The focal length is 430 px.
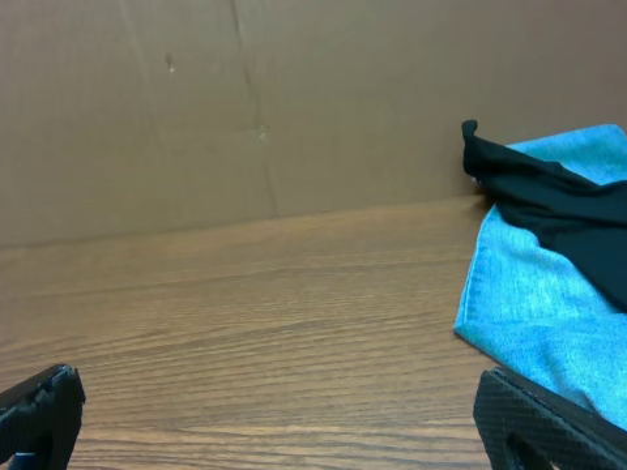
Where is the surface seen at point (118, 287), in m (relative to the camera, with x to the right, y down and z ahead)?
(-0.247, 0.067, 0.517)

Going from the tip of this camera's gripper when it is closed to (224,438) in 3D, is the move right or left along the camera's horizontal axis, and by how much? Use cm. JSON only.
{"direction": "left", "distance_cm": 5.7}

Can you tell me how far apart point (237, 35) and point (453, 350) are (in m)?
0.443

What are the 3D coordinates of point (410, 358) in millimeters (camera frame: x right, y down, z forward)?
(78, 100, 349)

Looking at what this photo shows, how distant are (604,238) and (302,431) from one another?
33.4 centimetres

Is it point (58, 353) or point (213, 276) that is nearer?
point (58, 353)

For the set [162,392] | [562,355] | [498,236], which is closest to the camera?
[562,355]

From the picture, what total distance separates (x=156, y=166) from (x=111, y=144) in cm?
7.2

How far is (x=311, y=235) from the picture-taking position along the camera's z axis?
57.3cm

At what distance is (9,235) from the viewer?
2.252 feet

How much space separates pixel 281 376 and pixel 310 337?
5.1 cm

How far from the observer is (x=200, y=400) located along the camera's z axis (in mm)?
335

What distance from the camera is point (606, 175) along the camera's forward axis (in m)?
0.515

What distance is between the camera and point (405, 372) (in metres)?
0.336

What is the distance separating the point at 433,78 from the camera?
547mm

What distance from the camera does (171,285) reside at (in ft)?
1.659

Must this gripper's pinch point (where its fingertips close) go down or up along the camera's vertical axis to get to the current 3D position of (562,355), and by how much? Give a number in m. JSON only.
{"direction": "down", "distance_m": 0.049}

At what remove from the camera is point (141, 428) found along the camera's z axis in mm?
316

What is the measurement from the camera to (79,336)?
43.5 centimetres

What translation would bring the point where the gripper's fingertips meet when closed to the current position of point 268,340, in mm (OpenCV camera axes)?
(-34, 63, 297)

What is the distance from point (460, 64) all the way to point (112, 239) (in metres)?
0.565

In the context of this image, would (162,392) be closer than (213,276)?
Yes

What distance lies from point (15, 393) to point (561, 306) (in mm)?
392

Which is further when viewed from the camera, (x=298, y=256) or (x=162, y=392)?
(x=298, y=256)

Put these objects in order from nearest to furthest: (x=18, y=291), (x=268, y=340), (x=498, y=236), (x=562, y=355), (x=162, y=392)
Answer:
(x=562, y=355) < (x=162, y=392) < (x=268, y=340) < (x=498, y=236) < (x=18, y=291)

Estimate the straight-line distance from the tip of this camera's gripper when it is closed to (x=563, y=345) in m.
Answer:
0.287

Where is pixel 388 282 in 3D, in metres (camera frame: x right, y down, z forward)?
(0.077, 0.050, 0.449)
